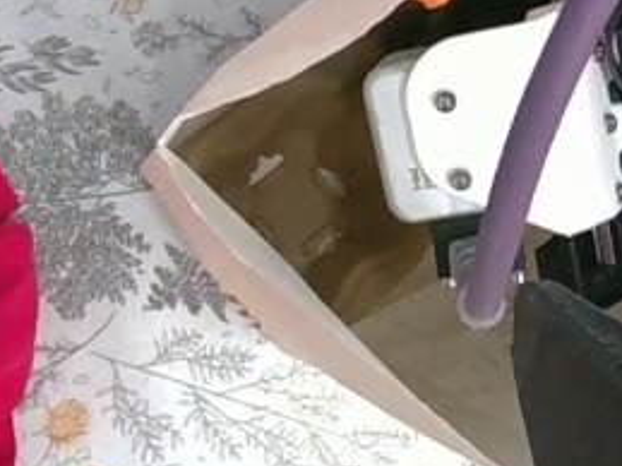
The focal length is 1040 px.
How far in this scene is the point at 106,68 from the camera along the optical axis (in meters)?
0.495

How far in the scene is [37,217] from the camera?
1.606 feet

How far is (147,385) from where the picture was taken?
494mm

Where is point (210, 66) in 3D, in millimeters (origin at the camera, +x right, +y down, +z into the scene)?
(-50, -82, 501)

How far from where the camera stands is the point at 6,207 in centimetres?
48.1

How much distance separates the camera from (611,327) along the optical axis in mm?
124

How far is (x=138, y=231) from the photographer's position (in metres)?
0.495

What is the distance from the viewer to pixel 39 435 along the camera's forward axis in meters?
0.487

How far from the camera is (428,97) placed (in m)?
0.250

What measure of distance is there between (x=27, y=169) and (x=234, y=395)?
14.6cm

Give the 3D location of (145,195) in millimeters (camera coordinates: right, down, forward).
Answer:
(-80, -18, 495)

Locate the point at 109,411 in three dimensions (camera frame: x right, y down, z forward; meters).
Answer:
(-0.096, 0.084, 0.491)

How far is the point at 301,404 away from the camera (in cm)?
50.2
